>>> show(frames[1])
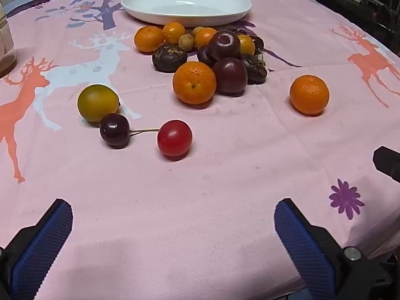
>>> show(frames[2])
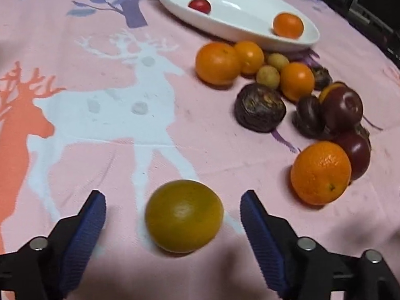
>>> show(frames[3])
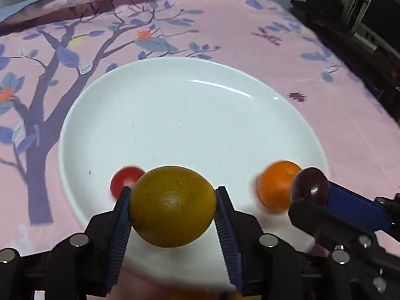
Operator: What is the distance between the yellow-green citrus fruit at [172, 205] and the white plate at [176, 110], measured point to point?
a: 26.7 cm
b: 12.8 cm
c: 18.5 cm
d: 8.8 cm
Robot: c
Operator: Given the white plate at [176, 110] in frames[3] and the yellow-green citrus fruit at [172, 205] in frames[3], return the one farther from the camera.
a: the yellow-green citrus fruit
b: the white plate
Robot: b
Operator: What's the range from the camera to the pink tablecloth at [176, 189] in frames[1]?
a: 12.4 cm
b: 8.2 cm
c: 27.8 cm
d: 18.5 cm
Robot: d
